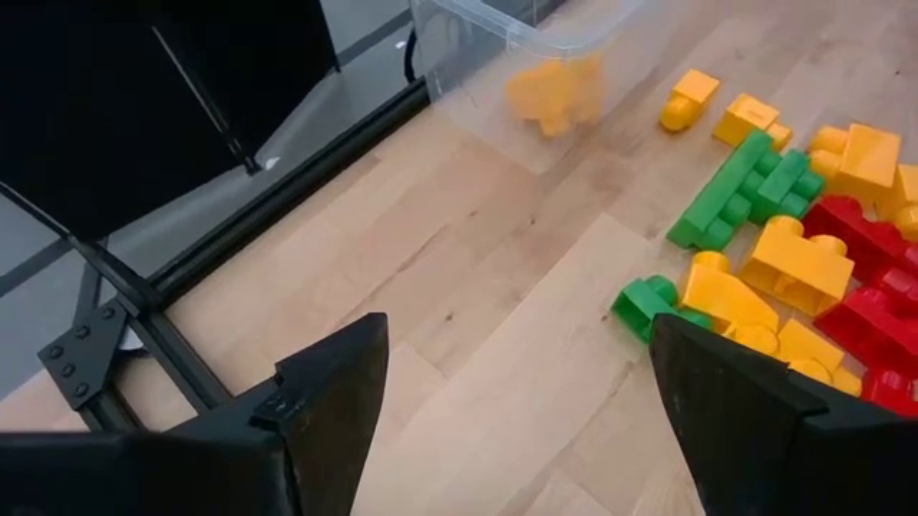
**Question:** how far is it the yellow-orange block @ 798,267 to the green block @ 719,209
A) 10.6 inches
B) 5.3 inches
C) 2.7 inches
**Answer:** C) 2.7 inches

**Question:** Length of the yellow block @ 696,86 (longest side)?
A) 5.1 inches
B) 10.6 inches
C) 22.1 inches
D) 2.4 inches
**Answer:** D) 2.4 inches

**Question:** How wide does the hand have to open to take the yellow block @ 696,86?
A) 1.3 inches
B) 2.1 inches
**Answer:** A) 1.3 inches

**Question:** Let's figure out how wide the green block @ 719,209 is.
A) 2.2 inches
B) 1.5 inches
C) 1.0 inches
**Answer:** B) 1.5 inches

